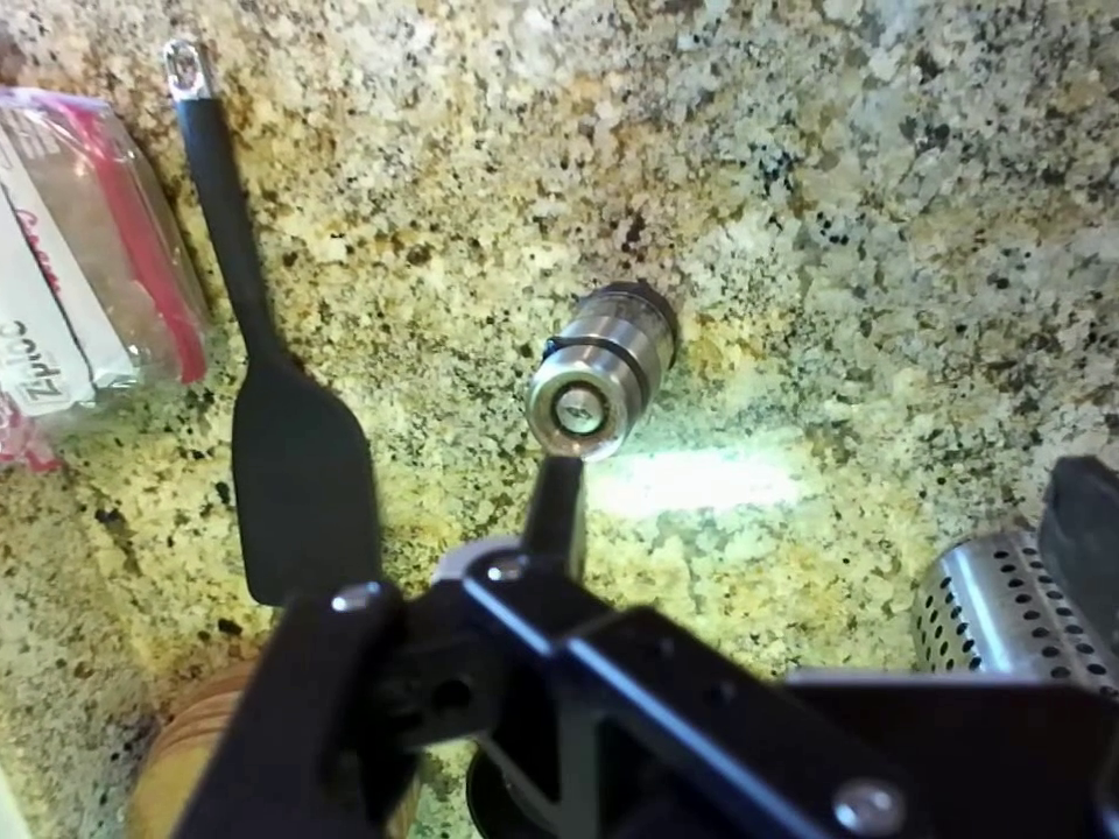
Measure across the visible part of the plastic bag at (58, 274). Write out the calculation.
Actual span ~ 18.7 cm
Edges: (58, 94), (58, 436)
Span in the image = 436 - 94 = 342 px
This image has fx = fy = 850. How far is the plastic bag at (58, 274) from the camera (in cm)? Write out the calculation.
Depth = focal length * actual span / span in the image = 850 * 18.7 / 342 = 46.5 cm
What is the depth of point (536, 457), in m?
0.525
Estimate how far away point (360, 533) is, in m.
0.540
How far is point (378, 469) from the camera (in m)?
0.541
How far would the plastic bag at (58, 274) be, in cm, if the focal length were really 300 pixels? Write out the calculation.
Depth = focal length * actual span / span in the image = 300 * 18.7 / 342 = 16.4 cm
